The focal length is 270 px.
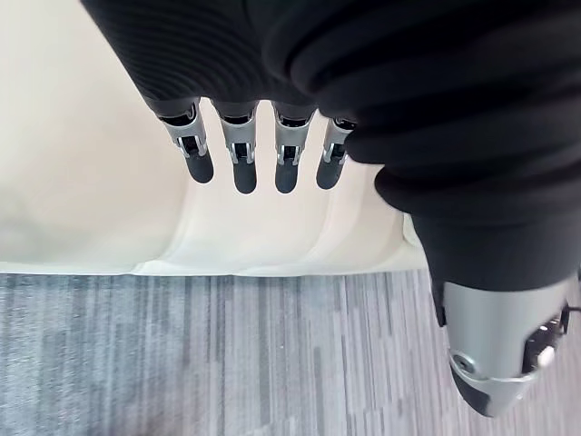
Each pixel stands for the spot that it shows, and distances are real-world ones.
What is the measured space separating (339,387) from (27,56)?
2.987ft

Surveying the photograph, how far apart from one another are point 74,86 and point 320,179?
192 mm

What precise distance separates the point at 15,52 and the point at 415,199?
0.27 metres

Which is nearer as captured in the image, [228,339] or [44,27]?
[44,27]

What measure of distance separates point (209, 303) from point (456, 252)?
2.021 ft

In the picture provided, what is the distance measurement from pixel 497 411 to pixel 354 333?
856mm

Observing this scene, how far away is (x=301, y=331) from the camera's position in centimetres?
75.6

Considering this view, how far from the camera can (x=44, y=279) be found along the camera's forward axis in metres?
0.45

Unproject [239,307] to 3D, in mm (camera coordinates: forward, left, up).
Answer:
(650, 140, -192)

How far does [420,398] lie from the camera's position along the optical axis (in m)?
1.02

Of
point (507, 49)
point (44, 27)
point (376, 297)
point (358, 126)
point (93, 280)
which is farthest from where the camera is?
point (376, 297)

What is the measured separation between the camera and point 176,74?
71 mm

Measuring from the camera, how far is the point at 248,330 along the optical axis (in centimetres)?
65.6

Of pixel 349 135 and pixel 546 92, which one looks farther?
pixel 349 135

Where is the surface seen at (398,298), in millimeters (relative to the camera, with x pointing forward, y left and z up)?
(1043, -382, -273)

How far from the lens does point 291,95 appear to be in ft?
0.27

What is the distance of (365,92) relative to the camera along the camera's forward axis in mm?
50

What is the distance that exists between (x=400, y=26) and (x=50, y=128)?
25.2 cm

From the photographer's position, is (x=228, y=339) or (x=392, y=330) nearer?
(x=228, y=339)

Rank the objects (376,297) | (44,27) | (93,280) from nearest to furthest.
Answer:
(44,27) < (93,280) < (376,297)

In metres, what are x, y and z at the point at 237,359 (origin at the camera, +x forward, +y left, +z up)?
(0.625, 0.139, -0.302)

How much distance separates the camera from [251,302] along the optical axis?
672mm

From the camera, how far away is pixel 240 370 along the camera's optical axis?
0.62 metres
